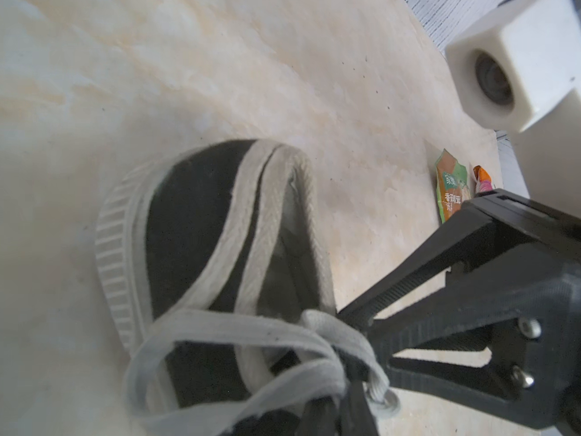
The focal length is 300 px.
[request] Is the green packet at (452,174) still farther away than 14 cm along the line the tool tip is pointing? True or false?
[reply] true
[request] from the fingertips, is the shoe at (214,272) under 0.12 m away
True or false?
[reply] true
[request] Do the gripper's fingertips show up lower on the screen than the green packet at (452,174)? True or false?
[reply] true
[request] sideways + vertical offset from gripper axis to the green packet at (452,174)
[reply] 16.9 cm right / 4.2 cm down
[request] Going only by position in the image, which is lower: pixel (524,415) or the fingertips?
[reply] pixel (524,415)
